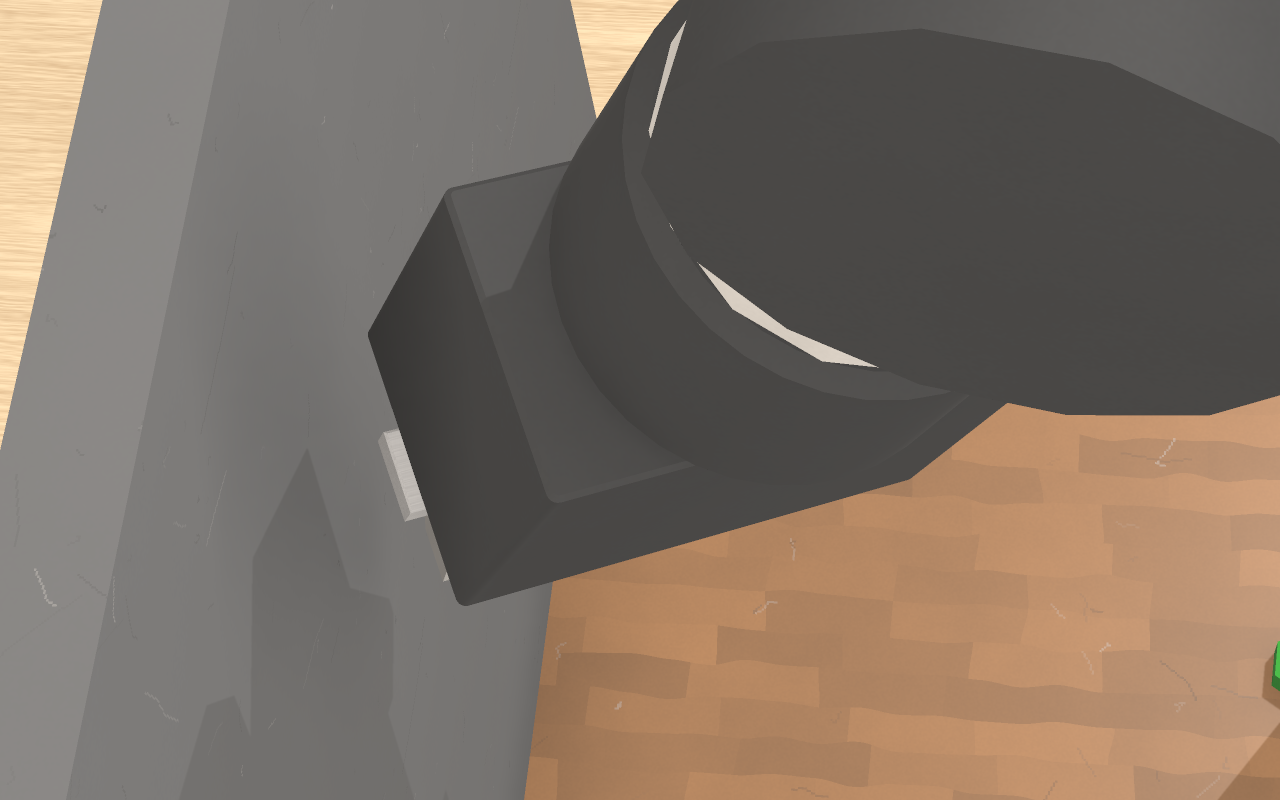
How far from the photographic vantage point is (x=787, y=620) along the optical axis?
2.391ft

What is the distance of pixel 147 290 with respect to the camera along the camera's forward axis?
1.294 ft

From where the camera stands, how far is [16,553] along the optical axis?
14.90 inches

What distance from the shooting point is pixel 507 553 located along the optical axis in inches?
16.46

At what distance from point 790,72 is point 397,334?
18.1cm

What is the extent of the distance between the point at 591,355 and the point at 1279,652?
1.188 feet

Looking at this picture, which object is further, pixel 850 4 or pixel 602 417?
pixel 602 417

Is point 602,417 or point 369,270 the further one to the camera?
point 369,270

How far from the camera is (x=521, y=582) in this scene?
44.4 cm

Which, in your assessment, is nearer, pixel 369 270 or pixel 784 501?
pixel 784 501

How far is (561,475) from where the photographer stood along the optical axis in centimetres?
39.3

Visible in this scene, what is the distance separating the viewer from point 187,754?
415mm

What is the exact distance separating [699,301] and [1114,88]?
0.110 meters

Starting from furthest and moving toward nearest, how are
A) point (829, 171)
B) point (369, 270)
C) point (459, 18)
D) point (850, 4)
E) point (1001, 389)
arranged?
point (459, 18) > point (369, 270) > point (1001, 389) > point (829, 171) > point (850, 4)

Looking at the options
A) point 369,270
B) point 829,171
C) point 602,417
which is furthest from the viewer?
point 369,270

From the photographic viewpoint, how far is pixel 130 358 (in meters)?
0.390

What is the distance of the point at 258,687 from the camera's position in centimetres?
45.3

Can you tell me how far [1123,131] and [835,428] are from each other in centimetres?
11.6

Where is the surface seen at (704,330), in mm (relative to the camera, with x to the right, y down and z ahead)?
(9, -9, 361)

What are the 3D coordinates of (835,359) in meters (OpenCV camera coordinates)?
(0.026, -0.005, 0.358)

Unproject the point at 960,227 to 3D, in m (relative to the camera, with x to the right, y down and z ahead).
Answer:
(0.034, -0.018, 0.289)

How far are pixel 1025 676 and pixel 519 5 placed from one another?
22.3 centimetres
